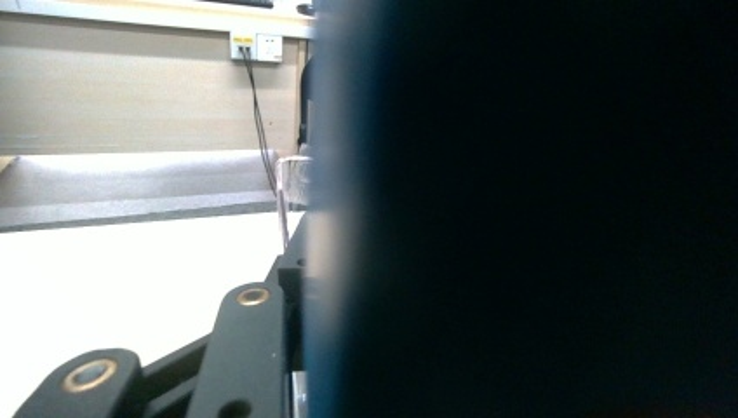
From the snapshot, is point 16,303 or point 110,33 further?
point 110,33

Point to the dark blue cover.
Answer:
(523, 216)

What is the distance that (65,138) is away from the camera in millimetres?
1223

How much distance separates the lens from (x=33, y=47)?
1.083 meters

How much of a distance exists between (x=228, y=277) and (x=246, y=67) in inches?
45.41

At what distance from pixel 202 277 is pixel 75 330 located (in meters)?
0.091

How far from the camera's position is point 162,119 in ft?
4.241

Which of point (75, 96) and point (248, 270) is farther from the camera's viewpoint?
point (75, 96)

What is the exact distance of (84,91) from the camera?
3.855ft

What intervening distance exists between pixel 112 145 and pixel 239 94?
46.2 centimetres

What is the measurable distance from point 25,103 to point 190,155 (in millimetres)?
501

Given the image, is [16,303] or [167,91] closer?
[16,303]

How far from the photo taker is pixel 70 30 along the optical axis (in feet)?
3.578

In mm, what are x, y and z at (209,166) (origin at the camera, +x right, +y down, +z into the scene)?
(-654, -175, 1540)

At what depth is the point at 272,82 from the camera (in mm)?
1347

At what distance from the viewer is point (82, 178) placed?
4.697ft

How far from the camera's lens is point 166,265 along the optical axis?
330 mm

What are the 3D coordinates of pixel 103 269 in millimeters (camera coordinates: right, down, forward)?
(-225, 51, 317)
